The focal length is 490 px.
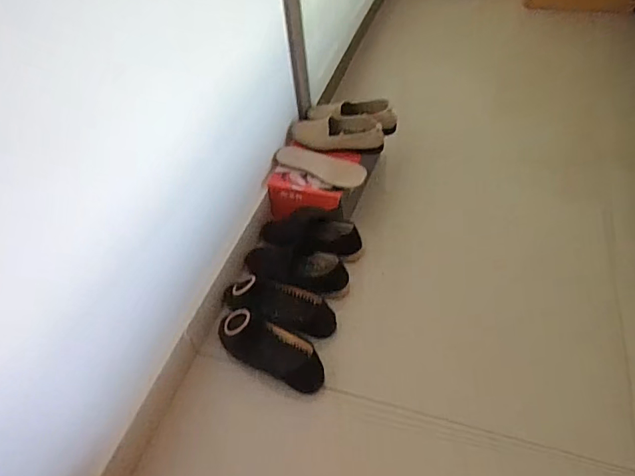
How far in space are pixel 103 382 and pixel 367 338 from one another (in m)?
0.486

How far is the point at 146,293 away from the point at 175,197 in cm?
18.0

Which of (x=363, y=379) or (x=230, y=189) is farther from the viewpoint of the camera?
(x=230, y=189)

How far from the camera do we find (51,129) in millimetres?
677

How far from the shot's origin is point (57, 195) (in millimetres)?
696

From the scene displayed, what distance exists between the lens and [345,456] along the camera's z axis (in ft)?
2.681

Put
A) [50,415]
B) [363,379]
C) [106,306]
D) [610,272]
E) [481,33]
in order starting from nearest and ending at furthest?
1. [50,415]
2. [106,306]
3. [363,379]
4. [610,272]
5. [481,33]

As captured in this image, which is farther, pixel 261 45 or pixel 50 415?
pixel 261 45

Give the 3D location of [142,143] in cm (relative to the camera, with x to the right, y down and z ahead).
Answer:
(-29.0, -15.7, 81.3)

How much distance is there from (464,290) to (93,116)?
2.689ft

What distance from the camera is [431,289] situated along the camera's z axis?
3.615 feet

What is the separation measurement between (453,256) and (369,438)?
0.547 m

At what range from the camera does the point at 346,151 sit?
1.219 m

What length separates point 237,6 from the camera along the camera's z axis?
935 millimetres

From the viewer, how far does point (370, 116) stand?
1184 millimetres

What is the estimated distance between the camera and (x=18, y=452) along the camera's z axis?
653 mm

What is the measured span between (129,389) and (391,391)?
45.6 cm

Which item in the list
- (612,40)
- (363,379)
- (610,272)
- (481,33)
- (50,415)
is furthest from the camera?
(481,33)

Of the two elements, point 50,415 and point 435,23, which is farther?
point 435,23

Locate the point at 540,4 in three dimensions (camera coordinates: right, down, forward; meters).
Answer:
(0.903, -0.947, 1.993)

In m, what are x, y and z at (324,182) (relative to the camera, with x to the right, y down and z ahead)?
(0.015, -0.129, 1.141)

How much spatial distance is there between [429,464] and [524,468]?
0.510 ft

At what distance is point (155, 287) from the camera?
2.822ft
